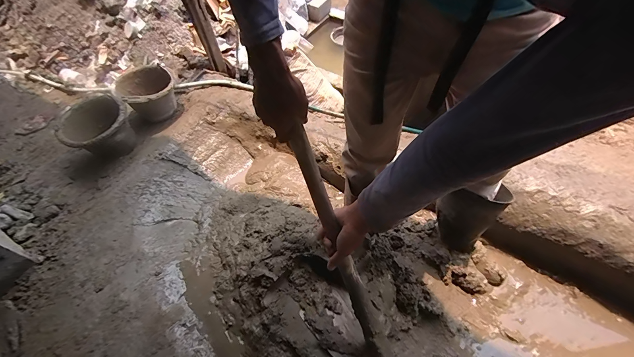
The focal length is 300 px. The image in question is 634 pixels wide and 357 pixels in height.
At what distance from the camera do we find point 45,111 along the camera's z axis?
1.602 metres

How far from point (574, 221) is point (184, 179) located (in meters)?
1.331

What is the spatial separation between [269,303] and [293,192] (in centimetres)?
39.4

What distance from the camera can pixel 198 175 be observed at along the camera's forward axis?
1.188 metres

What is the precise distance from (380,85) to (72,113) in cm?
114.7

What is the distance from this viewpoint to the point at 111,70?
1.601 m

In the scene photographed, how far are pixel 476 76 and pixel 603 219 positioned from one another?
72.2cm

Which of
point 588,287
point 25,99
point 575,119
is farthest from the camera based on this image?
point 25,99

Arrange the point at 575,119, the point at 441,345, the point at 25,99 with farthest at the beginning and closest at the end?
the point at 25,99 → the point at 441,345 → the point at 575,119

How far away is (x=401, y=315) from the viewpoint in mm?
894

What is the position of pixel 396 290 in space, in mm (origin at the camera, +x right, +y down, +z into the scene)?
(234, 329, 874)

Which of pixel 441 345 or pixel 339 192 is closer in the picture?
pixel 441 345

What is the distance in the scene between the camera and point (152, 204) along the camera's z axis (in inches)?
42.59

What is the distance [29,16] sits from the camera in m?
1.775

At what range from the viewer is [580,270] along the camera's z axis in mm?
1034

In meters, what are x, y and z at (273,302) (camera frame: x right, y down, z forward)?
(-0.121, 0.346, 0.826)

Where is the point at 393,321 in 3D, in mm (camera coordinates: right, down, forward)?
(225, 416, 866)

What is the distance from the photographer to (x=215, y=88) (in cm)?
132.3

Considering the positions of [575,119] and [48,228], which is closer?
[575,119]

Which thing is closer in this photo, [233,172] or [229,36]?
[233,172]

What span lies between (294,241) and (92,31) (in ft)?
6.122

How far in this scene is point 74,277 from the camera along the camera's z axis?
0.838 metres

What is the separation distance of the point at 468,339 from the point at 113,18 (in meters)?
2.291
